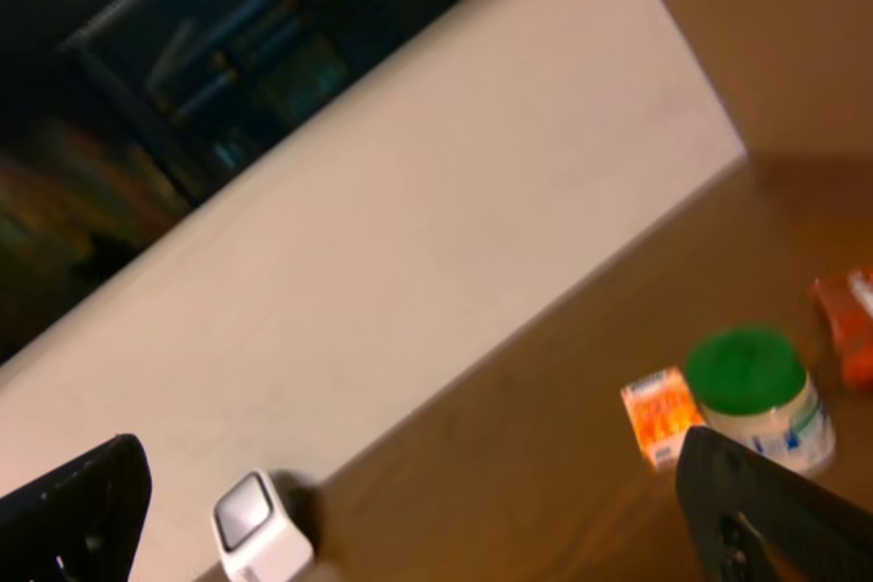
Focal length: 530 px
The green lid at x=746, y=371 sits thirty-three centimetres from the camera.
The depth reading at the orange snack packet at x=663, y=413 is forty-one centimetres.
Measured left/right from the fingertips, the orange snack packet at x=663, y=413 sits twenty centimetres to the right.
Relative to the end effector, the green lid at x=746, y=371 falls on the right.
